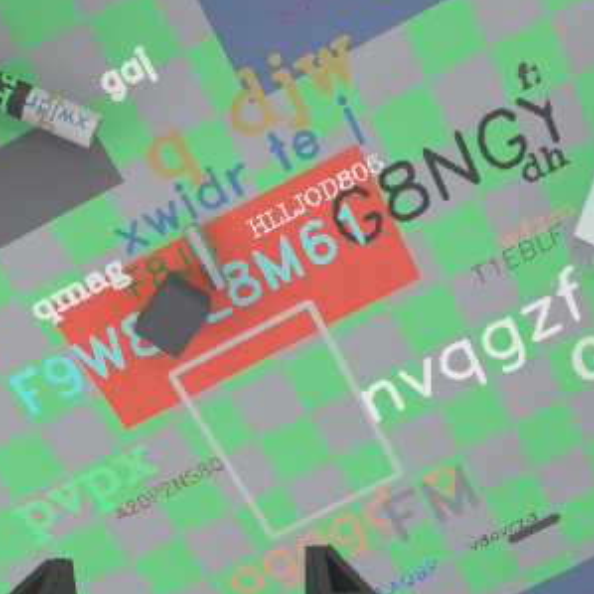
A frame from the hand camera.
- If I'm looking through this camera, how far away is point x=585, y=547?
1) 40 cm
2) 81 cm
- 1)
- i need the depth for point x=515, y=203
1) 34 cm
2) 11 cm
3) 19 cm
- 1)
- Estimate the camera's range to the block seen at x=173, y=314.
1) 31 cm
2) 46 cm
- 1)
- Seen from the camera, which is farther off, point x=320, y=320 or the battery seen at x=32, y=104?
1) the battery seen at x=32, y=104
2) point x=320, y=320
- 2)
